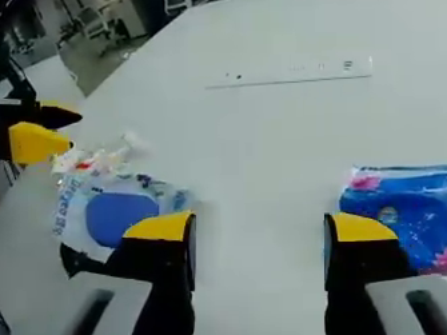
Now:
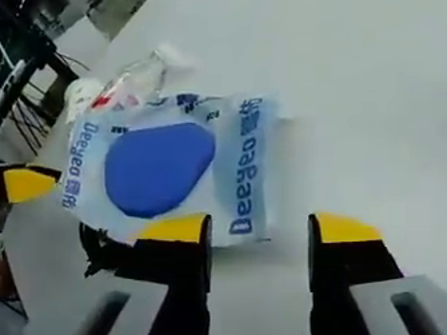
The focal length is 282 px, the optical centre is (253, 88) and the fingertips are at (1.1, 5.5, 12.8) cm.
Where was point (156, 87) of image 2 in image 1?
[122, 162]
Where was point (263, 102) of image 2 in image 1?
[188, 193]
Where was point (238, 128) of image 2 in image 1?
[172, 206]
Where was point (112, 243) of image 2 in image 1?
[88, 262]
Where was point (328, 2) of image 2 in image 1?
[248, 121]
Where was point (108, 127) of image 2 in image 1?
[89, 186]
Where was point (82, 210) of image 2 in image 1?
[66, 237]
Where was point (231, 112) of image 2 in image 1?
[170, 195]
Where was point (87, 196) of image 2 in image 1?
[71, 230]
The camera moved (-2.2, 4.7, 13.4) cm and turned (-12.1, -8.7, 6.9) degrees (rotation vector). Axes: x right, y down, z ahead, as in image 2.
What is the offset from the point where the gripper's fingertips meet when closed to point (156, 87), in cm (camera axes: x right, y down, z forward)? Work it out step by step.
Match in image 1: (122, 162)
Lens distortion: too large to triangulate
Depth ~ 30.4 cm
Right of the camera ~ -10.8 cm
Down from the camera ~ -0.2 cm
From the fingertips = (right, down, depth) - fingertips = (-10.8, -0.2, 30.4) - (1.1, 5.5, 12.8) = (-11.9, -5.7, 17.6) cm
If I closed now, would that point be between the fingertips? no
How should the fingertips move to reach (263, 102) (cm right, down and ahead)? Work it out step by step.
Match in image 1: (188, 193)
Lens distortion: too large to triangulate
Depth ~ 17.9 cm
Right of the camera = (x - centre x) * depth / focal length = (263 - 253) * 17.9 / 282 = 0.6 cm
Down from the camera = (y - centre y) * depth / focal length = (102 - 88) * 17.9 / 282 = 0.9 cm
From the fingertips = (right, down, depth) - fingertips = (0.6, 0.9, 17.9) - (1.1, 5.5, 12.8) = (-0.5, -4.6, 5.1) cm
If I closed now, would that point be between the fingertips? no
